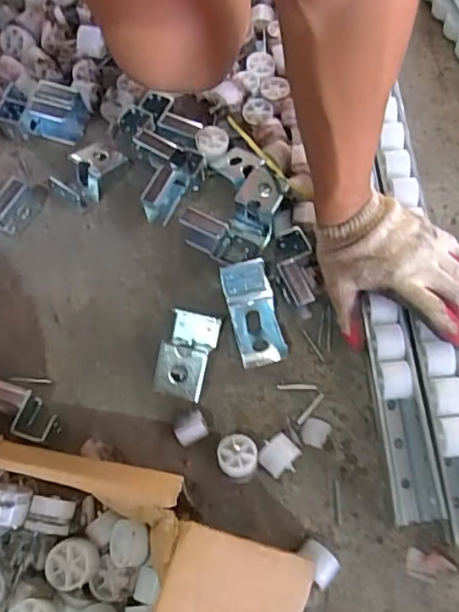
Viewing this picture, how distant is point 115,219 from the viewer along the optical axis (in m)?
0.61

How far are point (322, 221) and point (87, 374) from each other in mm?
272

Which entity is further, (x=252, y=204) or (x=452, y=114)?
(x=452, y=114)

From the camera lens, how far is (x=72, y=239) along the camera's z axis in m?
0.61

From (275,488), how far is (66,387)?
0.733ft

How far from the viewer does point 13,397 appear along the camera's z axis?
1.677 feet

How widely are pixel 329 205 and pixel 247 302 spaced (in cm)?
12.7

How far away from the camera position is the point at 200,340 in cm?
54.0

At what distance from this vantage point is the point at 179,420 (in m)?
0.50

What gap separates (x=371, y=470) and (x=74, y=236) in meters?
0.39

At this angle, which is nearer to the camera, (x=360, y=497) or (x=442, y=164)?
(x=360, y=497)

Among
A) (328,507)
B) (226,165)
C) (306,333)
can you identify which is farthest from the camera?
(226,165)

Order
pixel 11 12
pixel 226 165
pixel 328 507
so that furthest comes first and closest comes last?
1. pixel 11 12
2. pixel 226 165
3. pixel 328 507

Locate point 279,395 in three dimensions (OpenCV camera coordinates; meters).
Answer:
(0.049, 0.087, 0.529)

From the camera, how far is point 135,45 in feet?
1.43

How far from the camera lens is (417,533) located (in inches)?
18.61

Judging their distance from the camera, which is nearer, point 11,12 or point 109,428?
point 109,428

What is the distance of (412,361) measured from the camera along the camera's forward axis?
19.67 inches

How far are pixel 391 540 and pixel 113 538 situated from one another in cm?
23.9

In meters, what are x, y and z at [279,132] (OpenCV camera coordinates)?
(0.056, -0.194, 0.617)

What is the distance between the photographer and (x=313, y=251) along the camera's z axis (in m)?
0.55

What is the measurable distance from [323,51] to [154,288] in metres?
0.31

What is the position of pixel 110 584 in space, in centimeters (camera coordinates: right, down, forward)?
(-9.5, 22.3, 44.0)
